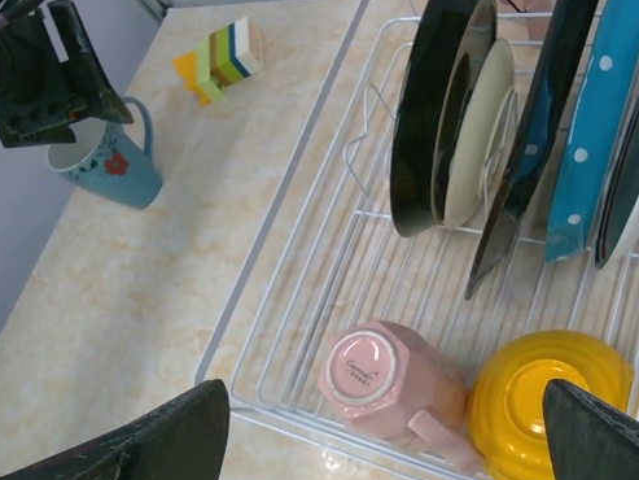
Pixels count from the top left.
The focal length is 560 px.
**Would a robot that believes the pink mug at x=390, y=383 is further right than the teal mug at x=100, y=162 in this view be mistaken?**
no

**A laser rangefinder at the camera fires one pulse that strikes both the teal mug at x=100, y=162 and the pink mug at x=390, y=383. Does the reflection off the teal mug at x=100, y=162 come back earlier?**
no

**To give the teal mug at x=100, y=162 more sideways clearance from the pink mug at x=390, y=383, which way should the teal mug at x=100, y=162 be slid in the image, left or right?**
left

